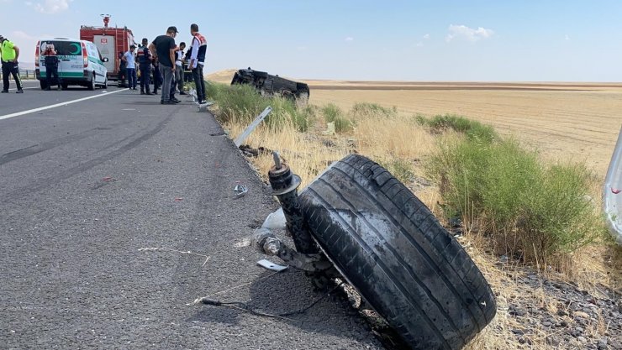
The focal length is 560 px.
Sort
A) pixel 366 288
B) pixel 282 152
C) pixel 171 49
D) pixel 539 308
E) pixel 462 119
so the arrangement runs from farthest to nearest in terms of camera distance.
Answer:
pixel 462 119 → pixel 171 49 → pixel 282 152 → pixel 539 308 → pixel 366 288

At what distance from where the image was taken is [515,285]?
158 inches

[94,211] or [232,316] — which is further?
[94,211]

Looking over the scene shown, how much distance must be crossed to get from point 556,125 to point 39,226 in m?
20.6

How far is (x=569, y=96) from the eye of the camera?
5459cm

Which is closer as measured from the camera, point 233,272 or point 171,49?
point 233,272

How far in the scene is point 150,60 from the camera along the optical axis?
2072 cm

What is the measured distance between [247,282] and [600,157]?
11686mm

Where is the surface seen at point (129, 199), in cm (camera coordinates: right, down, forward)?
(-150, 20, 462)

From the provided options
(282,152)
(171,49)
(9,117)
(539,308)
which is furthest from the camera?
(171,49)

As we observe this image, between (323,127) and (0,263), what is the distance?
41.8 ft

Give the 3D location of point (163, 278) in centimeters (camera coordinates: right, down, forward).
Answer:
(-78, 55, 296)

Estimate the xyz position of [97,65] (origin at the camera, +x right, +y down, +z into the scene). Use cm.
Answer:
(-911, -466, 2372)

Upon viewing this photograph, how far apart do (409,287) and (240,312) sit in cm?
80

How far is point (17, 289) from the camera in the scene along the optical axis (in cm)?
275

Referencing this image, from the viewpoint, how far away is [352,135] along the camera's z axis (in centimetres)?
1365

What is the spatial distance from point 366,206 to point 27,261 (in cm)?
196

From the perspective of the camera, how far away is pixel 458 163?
20.9ft

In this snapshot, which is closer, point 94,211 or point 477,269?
point 477,269

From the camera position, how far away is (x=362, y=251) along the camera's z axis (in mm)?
2436

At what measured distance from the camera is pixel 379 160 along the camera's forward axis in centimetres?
746

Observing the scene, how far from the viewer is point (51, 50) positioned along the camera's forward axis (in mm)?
21141

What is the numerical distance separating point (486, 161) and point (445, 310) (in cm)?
398
